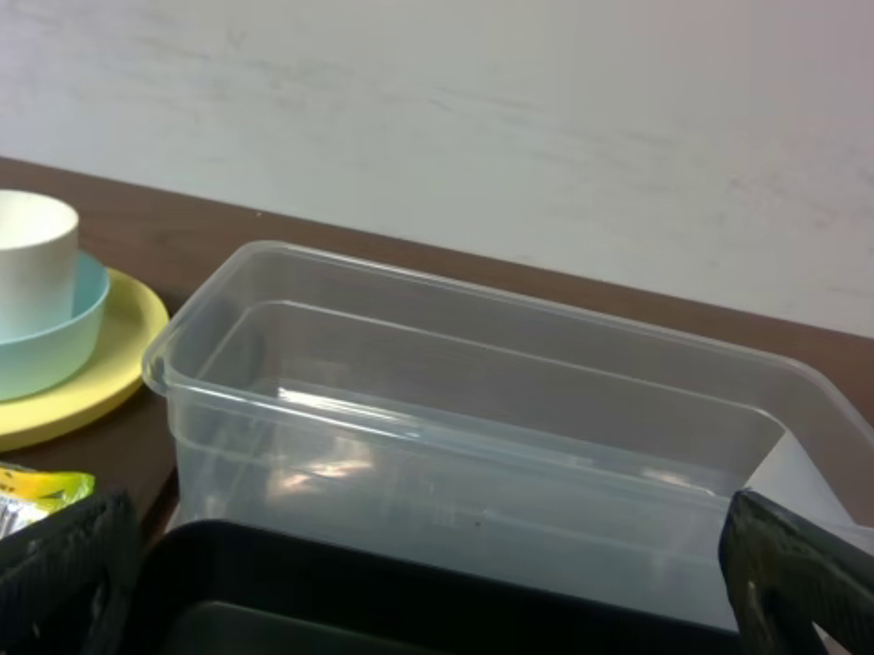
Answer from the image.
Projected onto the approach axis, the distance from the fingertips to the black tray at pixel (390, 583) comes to 9.3cm.
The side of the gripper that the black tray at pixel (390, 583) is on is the left.
